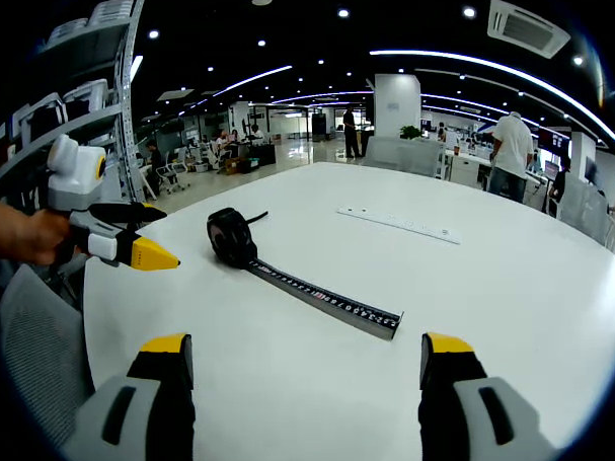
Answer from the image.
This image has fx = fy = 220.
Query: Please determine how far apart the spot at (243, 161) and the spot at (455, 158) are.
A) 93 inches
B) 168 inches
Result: B)
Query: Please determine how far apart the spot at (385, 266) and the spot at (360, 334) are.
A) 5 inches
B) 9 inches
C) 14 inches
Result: A)
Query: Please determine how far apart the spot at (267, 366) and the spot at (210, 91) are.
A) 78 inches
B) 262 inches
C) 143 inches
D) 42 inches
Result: B)
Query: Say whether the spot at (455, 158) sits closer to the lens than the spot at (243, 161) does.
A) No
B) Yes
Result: B)
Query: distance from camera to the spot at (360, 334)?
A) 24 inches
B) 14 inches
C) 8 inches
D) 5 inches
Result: C)
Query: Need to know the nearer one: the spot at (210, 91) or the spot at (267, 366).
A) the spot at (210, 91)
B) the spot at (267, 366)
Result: B)
